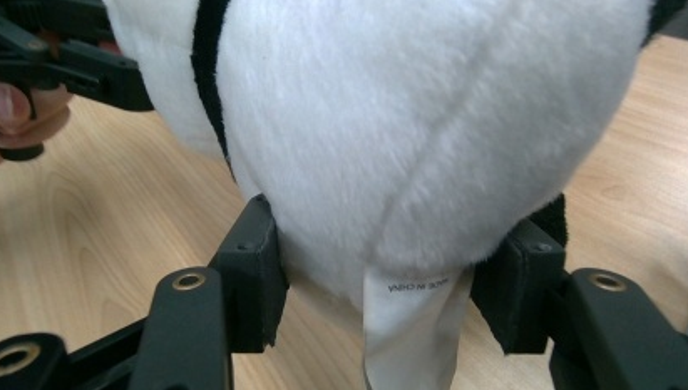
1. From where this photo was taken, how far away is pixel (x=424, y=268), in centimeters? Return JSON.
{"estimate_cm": 8}
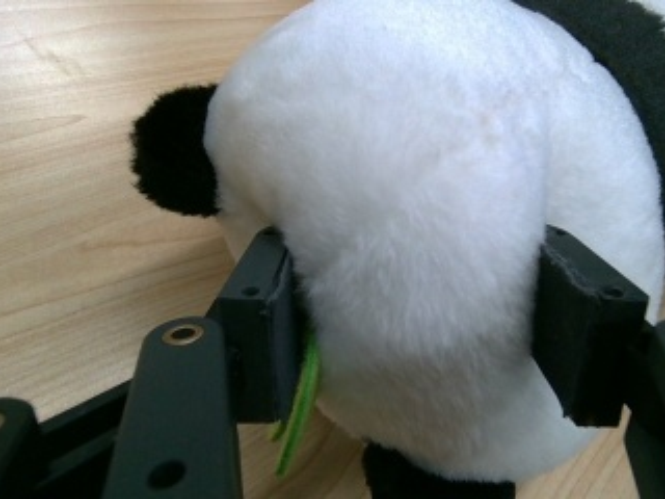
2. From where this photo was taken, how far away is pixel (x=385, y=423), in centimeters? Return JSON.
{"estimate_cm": 10}
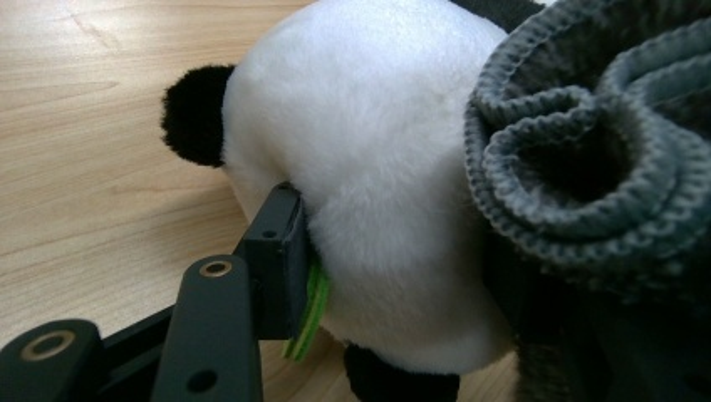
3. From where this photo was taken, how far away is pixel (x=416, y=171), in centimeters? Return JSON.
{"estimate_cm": 9}
